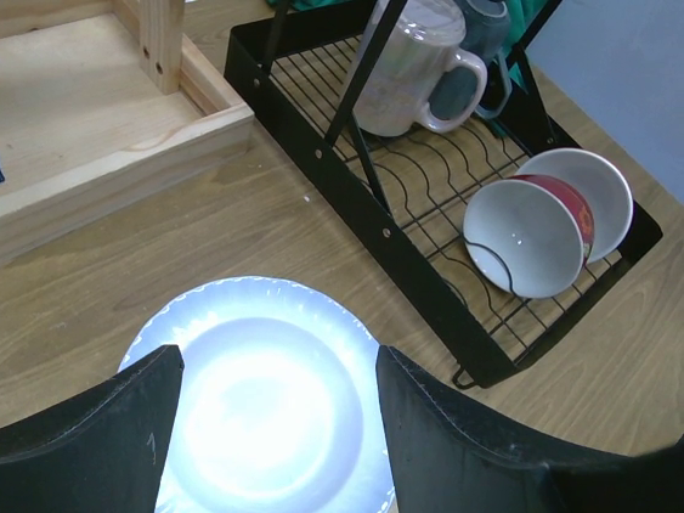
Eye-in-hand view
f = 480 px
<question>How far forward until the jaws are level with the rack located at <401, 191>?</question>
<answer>about 324 mm</answer>
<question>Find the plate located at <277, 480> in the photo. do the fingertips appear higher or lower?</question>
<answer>higher</answer>
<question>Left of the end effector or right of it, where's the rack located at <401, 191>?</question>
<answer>right</answer>
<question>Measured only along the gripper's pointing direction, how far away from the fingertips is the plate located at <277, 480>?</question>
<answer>about 29 mm</answer>
